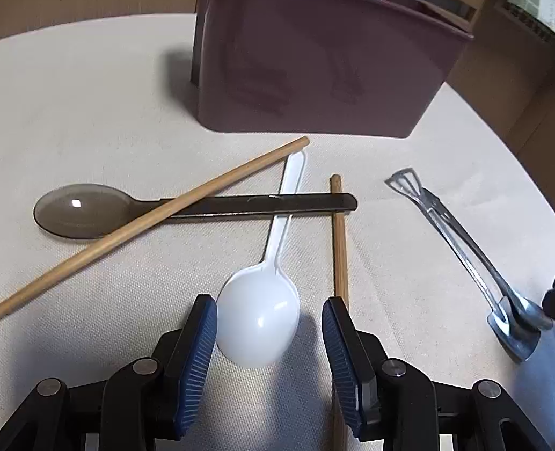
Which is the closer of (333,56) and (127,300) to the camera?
(127,300)

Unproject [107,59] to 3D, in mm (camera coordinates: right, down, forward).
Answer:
(-142, -139, 226)

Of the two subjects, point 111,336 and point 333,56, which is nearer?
point 111,336

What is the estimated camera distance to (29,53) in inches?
8.35

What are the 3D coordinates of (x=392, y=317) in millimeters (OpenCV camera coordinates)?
(57, 45, 152)

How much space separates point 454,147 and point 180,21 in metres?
0.308

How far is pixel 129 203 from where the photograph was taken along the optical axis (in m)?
0.146

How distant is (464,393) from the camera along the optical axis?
0.230ft

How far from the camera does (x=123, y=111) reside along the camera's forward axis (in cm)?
19.2

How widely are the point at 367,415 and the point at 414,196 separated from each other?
17.4cm

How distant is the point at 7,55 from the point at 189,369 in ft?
1.107

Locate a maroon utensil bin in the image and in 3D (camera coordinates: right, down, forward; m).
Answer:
(319,69), at (0.025, -0.092, 0.179)

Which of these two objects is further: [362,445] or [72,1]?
[72,1]

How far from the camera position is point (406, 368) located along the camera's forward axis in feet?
0.252

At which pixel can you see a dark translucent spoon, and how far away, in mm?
[85,211], 133 mm

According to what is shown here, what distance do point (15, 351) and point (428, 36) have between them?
27.8 cm

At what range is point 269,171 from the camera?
0.623ft

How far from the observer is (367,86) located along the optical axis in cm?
19.9

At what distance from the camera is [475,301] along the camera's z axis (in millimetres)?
171

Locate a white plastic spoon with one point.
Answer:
(262, 317)
